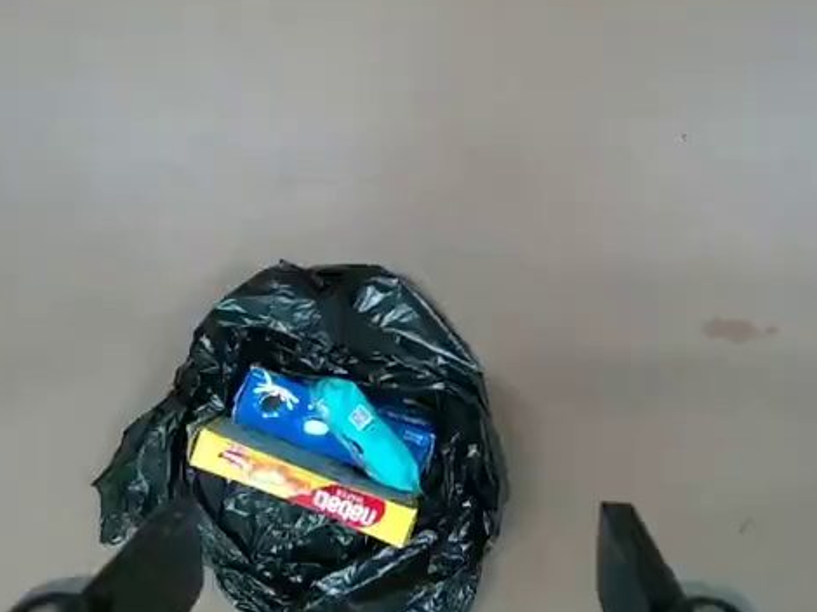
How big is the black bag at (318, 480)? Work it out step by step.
Actual size ≈ 35.6 cm
Edge pixels: (244, 610), (425, 297)
Size in pixels = √((425 - 244)² + (610 - 297)²) = 362 px
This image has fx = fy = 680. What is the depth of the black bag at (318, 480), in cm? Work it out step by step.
Depth = focal length × actual size / size in pixels = 680 × 35.6 / 362 = 66.9 cm
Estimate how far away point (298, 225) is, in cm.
63.7
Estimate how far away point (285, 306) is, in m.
0.547
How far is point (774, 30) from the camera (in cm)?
61.6
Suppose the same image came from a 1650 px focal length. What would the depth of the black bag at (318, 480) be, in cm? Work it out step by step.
Depth = focal length × actual size / size in pixels = 1650 × 35.6 / 362 = 162.3 cm
